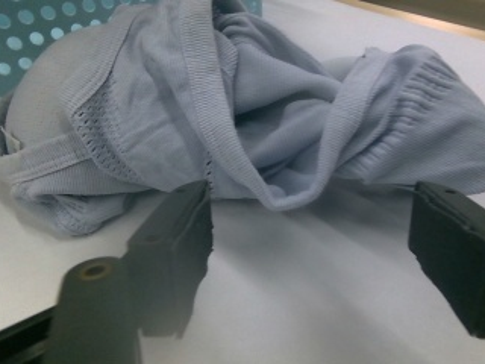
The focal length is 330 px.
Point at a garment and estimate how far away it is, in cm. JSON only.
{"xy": [176, 96], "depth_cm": 13.3}
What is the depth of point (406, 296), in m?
0.14
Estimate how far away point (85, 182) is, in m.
0.15
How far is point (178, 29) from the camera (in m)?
0.13
